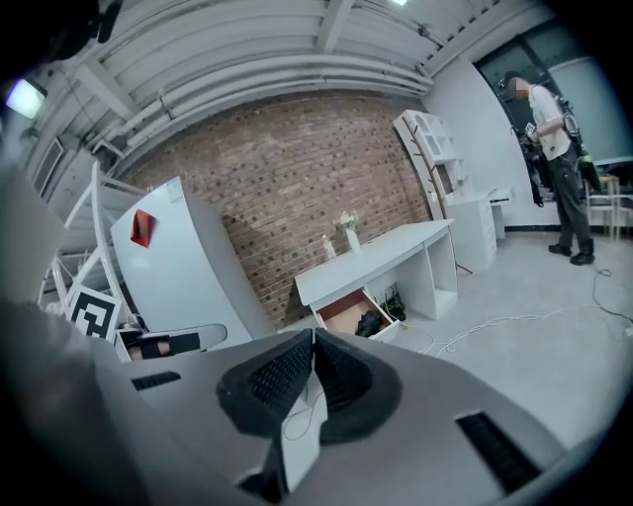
The surface at <441, 250> is at a depth of 100.6 cm.
The camera sees the surface at <222, 309> at a depth of 56.0 cm.
From the viewpoint of this photo, the surface at <388, 329> is 54.5 cm away.
The distance between the camera and the surface at <442, 203> comes out to 109.1 cm.
The distance of the surface at <442, 203> from the surface at <319, 163> is about 118.9 cm.
The surface at <310, 272> has a depth from the camera of 117.8 cm.
From where the picture was taken, the surface at <319, 163> is about 122.1 cm away.
